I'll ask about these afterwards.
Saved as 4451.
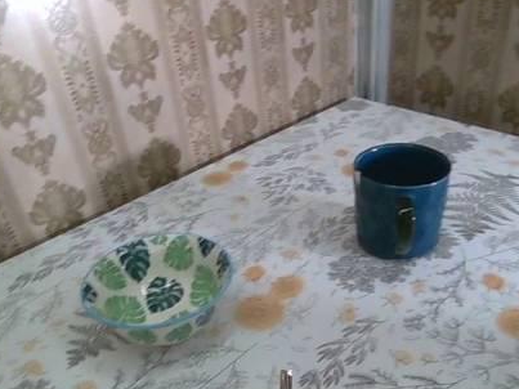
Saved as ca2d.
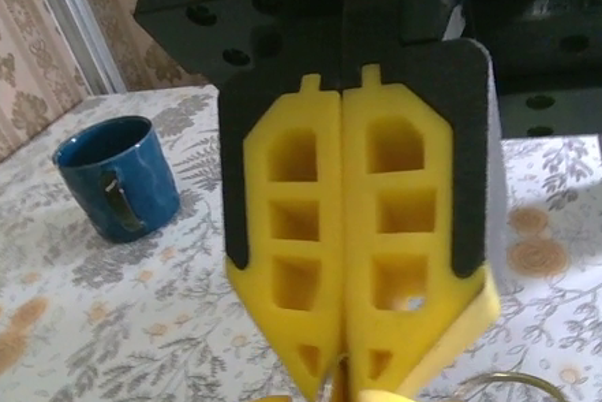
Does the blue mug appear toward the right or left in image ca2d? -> Left
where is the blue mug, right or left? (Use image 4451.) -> Right
